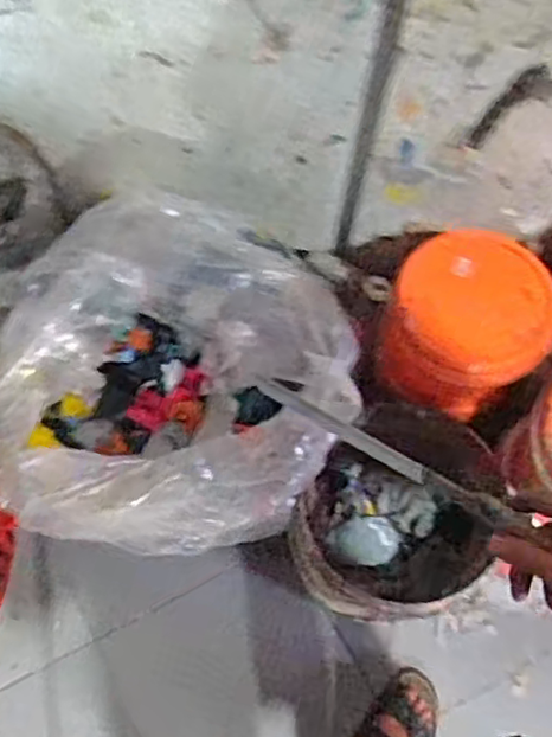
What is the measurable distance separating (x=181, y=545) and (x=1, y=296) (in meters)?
0.534

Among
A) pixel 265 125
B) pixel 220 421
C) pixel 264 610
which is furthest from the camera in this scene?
pixel 264 610

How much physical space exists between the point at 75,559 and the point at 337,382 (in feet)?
2.301

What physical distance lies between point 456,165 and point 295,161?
0.287 metres

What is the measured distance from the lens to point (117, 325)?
1299 mm

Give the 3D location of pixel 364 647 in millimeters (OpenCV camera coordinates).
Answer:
(158, 502, 1410)

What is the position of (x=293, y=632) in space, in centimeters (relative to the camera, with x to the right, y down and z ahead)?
(3.1, 48.2, 142.7)

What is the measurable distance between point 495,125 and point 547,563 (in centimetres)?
69.3

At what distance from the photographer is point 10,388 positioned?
3.646 feet

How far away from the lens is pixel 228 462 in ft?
3.576

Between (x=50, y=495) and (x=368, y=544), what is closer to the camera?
(x=50, y=495)

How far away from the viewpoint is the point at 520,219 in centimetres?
125.4

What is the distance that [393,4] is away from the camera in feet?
3.355

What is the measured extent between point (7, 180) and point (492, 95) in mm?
923

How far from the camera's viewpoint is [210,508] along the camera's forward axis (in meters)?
1.109

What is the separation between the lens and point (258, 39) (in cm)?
116.3

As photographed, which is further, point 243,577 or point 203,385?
point 243,577

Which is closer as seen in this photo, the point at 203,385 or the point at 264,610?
the point at 203,385

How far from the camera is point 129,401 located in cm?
130.6

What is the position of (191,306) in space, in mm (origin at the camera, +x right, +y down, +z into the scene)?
(-128, -91, 1200)

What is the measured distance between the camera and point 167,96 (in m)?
1.332

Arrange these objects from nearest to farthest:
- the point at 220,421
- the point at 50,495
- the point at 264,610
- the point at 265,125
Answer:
the point at 50,495 → the point at 220,421 → the point at 265,125 → the point at 264,610

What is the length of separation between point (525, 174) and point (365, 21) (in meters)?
0.307
